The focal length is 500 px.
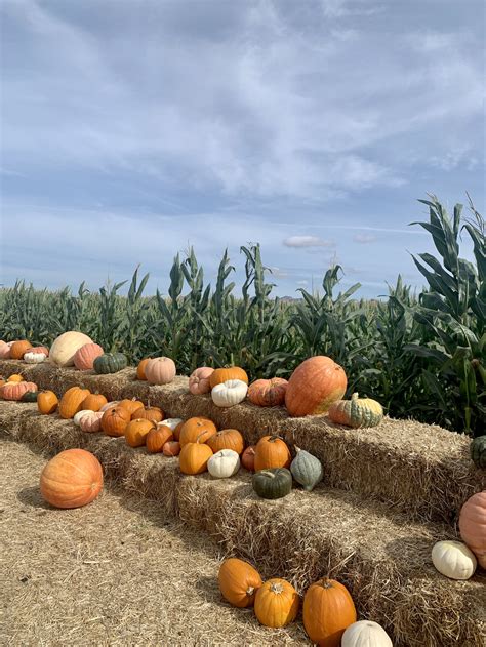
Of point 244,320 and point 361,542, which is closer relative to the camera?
point 361,542

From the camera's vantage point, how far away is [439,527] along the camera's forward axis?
3.38m

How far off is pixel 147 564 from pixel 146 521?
0.79 meters

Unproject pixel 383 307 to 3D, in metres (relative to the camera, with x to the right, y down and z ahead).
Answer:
(2.29, -0.27, 8.12)

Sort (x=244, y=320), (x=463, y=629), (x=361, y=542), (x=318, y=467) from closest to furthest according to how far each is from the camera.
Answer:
(x=463, y=629)
(x=361, y=542)
(x=318, y=467)
(x=244, y=320)

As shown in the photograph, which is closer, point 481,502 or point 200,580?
point 481,502

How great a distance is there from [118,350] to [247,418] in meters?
5.06

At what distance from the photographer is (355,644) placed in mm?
2656

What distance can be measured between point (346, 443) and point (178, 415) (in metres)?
2.32

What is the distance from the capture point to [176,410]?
224 inches

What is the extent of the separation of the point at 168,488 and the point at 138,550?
2.52 ft

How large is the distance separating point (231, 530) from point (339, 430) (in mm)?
1155

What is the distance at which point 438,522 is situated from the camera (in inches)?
136

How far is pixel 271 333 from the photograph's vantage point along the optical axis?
6.40 metres

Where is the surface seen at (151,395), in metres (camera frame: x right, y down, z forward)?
(-1.12, 0.87, 6.08)

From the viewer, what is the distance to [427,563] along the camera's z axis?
116 inches

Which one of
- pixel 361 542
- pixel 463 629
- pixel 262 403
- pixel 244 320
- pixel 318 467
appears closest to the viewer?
pixel 463 629

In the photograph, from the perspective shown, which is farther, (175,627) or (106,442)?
(106,442)

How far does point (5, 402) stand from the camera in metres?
7.82

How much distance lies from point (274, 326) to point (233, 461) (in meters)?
2.40

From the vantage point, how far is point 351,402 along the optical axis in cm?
413

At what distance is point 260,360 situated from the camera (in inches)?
244

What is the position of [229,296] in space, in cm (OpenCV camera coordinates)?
(-21, -41, 763)
